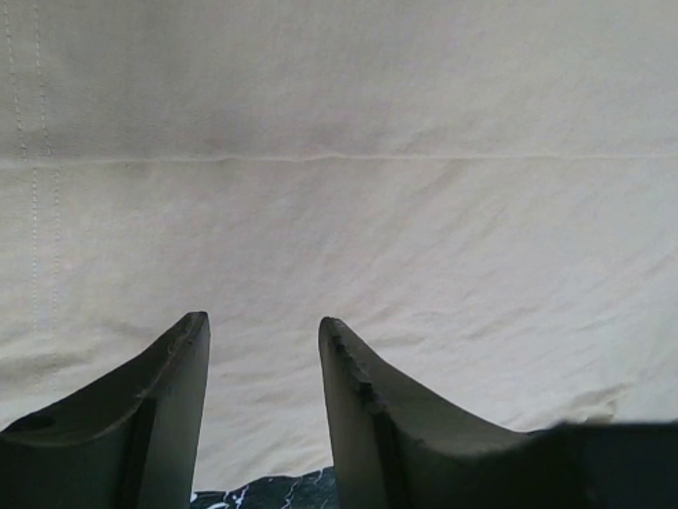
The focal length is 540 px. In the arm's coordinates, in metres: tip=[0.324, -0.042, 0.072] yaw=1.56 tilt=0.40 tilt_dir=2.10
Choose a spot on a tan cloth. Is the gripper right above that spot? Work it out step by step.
Tan cloth: pixel (531, 282)
Going straight down, the gripper lands at: (209, 212)
Offset right in the image ≈ 0.171 m
Offset up in the image ≈ -0.079 m
Image right, in the arm's axes = (cos(yaw), sin(yaw)) = (cos(1.56), sin(1.56)) = (0.011, 1.000)
Image up, in the arm's axes = (-sin(yaw), cos(yaw)) = (-1.000, 0.011)
Move = offset right × image right + offset up × image up = 0.171 × (0.011, 1.000) + (-0.079) × (-1.000, 0.011) = (0.081, 0.170) m
Target = tip + move = (0.324, -0.042) + (0.081, 0.170) = (0.405, 0.128) m
Distance to move = √(0.081² + 0.170²) = 0.188 m
Lined up (within 0.02 m)? 0.188 ≥ 0.02, so no
